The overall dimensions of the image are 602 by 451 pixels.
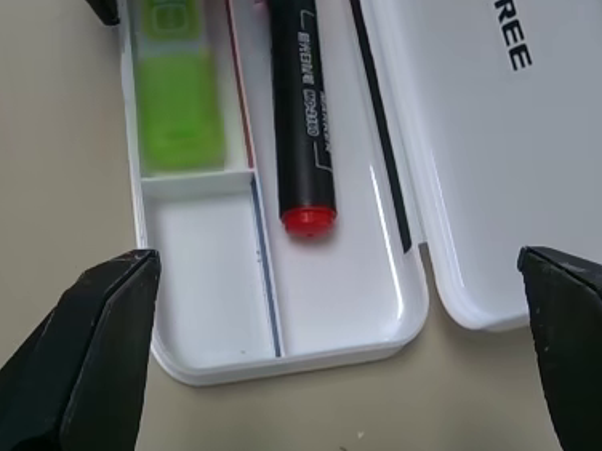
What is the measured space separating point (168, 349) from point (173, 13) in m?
0.112

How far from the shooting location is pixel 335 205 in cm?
21.9

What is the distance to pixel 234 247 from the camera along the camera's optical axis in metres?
0.210

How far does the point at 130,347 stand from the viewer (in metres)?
0.106

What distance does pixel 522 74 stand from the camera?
7.13 inches

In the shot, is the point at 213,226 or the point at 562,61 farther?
the point at 213,226

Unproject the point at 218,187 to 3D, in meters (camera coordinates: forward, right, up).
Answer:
(0.214, -0.028, 0.013)

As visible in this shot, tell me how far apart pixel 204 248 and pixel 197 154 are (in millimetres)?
31

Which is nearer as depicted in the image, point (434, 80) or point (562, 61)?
point (562, 61)

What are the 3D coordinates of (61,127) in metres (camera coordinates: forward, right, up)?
(0.219, -0.083, 0.034)

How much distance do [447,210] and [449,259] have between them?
0.057 ft

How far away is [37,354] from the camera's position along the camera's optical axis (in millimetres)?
87

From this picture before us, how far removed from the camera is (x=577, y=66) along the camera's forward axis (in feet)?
0.543

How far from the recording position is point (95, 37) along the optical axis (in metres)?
0.232

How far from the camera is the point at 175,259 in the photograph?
206 millimetres

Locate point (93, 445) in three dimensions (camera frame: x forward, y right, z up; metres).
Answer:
(0.087, -0.029, -0.031)

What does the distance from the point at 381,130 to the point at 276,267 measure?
65 mm

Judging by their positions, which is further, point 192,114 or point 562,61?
point 192,114

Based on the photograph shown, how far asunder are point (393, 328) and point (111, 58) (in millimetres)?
140

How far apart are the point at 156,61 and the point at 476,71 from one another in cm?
10.3

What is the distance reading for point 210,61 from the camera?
0.704ft
